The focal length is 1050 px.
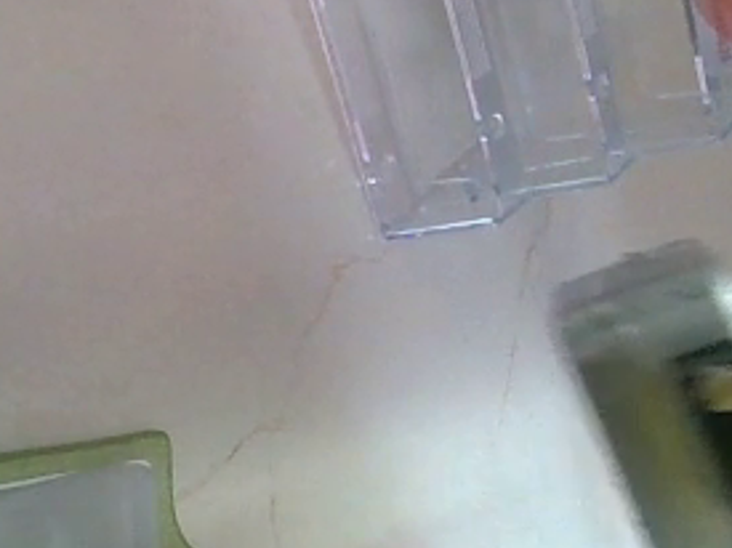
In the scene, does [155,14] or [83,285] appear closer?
[83,285]

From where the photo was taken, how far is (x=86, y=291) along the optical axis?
0.20 m

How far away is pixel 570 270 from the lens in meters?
0.40

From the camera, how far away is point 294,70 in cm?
25.8

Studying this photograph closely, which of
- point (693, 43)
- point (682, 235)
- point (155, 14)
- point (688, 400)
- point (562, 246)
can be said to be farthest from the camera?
point (682, 235)

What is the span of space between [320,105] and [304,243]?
37 millimetres

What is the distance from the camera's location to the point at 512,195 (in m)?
0.29

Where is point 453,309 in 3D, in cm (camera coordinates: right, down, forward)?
(2.5, 1.1, 32.2)

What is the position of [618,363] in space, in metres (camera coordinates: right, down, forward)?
(0.031, 0.011, 0.139)

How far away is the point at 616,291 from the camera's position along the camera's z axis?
15.2 centimetres

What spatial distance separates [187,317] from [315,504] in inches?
2.52

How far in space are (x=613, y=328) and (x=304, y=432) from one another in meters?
0.13

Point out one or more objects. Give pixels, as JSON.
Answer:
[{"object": "clear plastic rack", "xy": [467, 22]}]

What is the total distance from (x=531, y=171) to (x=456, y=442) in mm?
83

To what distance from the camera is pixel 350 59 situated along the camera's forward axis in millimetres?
277

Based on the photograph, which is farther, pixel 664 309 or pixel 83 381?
pixel 83 381

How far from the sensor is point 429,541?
0.30 m

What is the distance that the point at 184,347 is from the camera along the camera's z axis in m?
0.22
